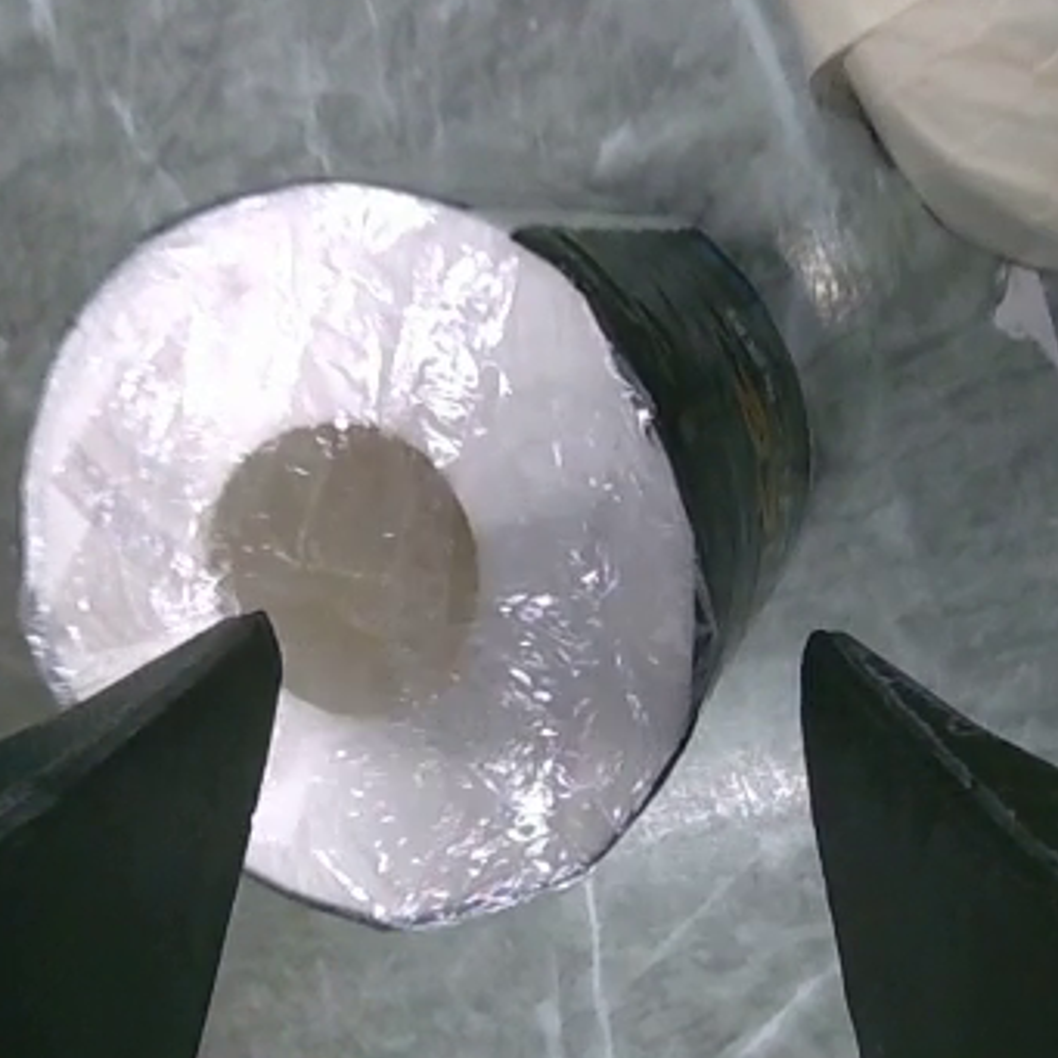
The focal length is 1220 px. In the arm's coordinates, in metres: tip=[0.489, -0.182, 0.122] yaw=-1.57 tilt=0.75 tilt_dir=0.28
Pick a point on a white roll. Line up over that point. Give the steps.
White roll: pixel (342, 417)
Spot straight below the gripper: (539, 649)
Error right in the image ≈ -0.025 m
Error up in the image ≈ 0.028 m
Image right, in the arm's axes = (cos(yaw), sin(yaw)) = (cos(-1.57), sin(-1.57)) = (0.001, -1.000)
Image up, in the arm's axes = (-sin(yaw), cos(yaw)) = (1.000, 0.001)
Move = error right * image right + error up * image up = -0.025 * (0.001, -1.000) + 0.028 * (1.000, 0.001) = (0.028, 0.025) m
Target = tip + move = (0.489, -0.182) + (0.028, 0.025) = (0.517, -0.157) m
Distance to move = sqrt(0.028^2 + 0.025^2) = 0.038 m
Lined up before the move (within 0.02 m)? 0.038 >= 0.02, so no
